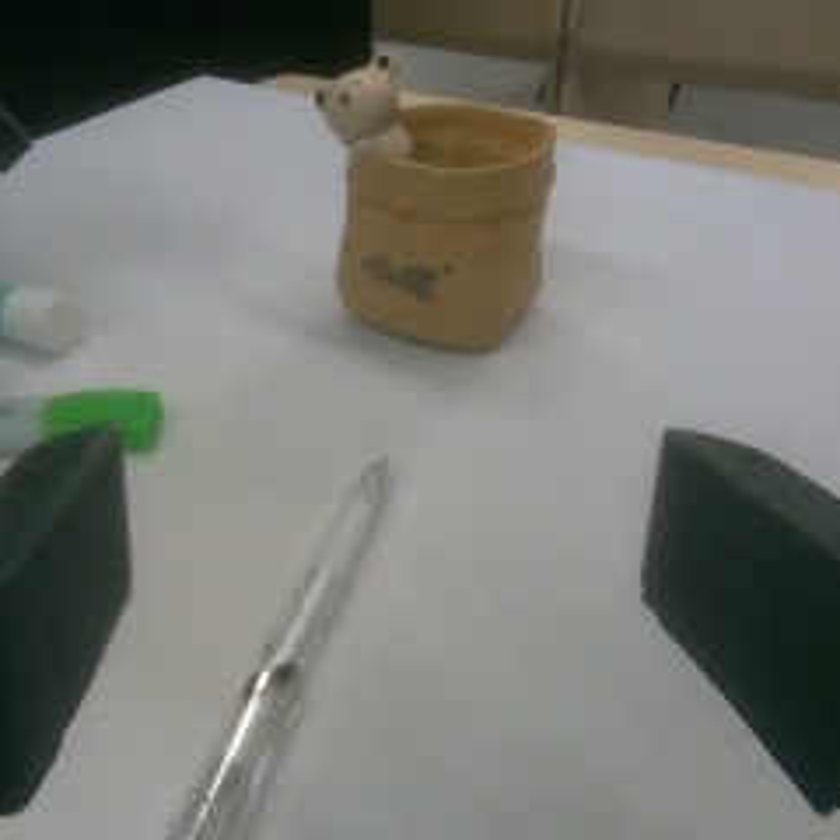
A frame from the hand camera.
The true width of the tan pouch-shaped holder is 7 centimetres.
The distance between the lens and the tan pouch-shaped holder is 27 centimetres.
